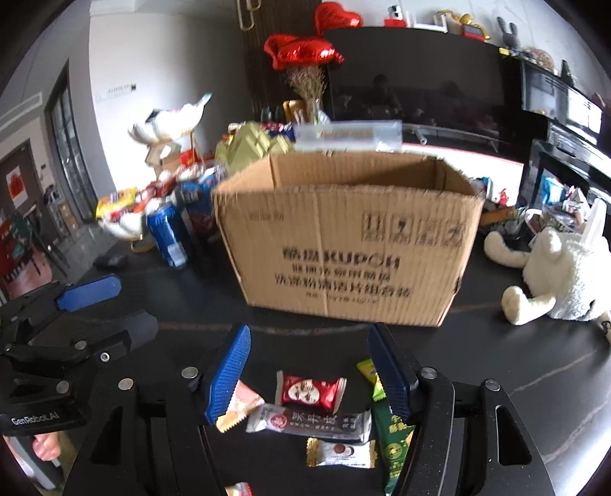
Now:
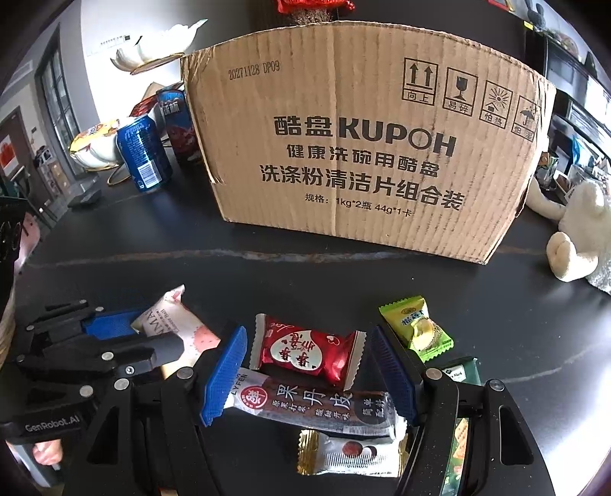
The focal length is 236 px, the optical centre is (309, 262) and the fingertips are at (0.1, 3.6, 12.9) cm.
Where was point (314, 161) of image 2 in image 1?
[310, 274]
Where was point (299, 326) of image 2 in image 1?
[304, 377]
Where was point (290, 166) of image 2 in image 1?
[294, 276]
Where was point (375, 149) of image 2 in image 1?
[348, 268]
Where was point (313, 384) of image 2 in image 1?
[314, 411]
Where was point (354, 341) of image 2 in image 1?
[338, 384]
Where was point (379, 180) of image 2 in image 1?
[352, 285]
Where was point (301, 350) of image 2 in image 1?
[306, 391]
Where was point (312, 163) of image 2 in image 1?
[308, 275]
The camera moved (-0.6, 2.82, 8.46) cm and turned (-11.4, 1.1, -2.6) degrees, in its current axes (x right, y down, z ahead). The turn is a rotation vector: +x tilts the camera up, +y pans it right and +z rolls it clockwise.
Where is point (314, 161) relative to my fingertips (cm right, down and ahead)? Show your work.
In image 1: (310, 274)
Lens distortion: too large to triangulate
Depth ≈ 13.3 cm
Right of the camera ≈ 0.3 cm
Down from the camera ≈ -6.1 cm
Offset = (right, down, depth) − fingertips = (0.3, -6.1, 13.3) − (0.1, 3.6, 12.9) = (0.2, -9.7, 0.4) cm
If I closed now, would that point be between the fingertips? no
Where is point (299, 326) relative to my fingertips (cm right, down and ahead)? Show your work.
In image 1: (304, 377)
Lens distortion: small
With the camera's turn undone = (304, 377) rotated by (11.4, -1.1, 2.6) degrees = (296, 323)
Disparity in x = 296 − 299 = -3 px, too small to triangulate
Depth ≈ 12.5 cm
Right of the camera = (x − centre x) × depth ÷ focal length = (299 − 309) × 12.5 ÷ 236 = -0.5 cm
Down from the camera = (y − centre y) × depth ÷ focal length = (326 − 262) × 12.5 ÷ 236 = 3.4 cm
Offset = (right, down, depth) − fingertips = (-0.5, 3.4, 12.5) − (0.1, 3.6, 12.9) = (-0.6, -0.2, -0.4) cm
If I closed now, would that point be between the fingertips? yes
